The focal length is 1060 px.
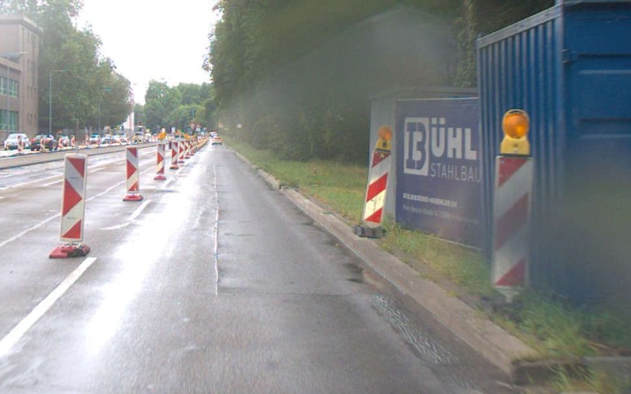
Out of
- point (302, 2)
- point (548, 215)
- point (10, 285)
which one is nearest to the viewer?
point (548, 215)

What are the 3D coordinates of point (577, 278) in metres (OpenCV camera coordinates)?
(2.02, 0.59, 8.40)

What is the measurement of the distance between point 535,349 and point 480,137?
6.41m

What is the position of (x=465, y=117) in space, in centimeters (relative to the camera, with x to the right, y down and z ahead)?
(192, -97, 1367)

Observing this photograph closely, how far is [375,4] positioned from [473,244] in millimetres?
15683

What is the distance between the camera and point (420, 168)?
15.0 m

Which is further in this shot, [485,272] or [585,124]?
[485,272]

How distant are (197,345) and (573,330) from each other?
2665 millimetres

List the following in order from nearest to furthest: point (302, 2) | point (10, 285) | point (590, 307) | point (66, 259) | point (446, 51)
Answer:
point (590, 307), point (10, 285), point (66, 259), point (446, 51), point (302, 2)

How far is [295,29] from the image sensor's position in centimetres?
5214

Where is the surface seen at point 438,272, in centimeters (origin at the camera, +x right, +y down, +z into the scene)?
(125, 73, 1099)

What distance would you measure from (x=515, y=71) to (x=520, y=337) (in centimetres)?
290

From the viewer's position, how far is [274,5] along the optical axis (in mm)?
55711

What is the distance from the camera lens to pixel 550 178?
8886 mm

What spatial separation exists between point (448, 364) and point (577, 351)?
0.87 meters

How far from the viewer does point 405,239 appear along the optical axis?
1371 cm

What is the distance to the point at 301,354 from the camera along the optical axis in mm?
7595

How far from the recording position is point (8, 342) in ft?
25.7

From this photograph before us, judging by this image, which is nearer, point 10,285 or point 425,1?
point 10,285

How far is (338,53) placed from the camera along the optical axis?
146ft

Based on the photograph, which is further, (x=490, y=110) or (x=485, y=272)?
(x=490, y=110)

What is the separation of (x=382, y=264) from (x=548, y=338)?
524 cm

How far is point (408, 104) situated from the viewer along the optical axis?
15268 millimetres
